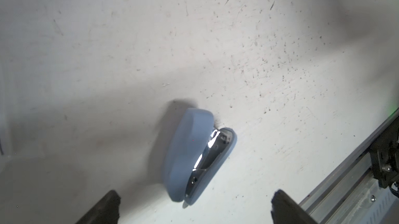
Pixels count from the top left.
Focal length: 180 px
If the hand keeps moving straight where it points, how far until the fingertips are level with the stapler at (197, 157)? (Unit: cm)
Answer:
2.8 cm
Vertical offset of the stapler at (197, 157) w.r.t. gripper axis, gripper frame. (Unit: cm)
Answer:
0.2 cm up
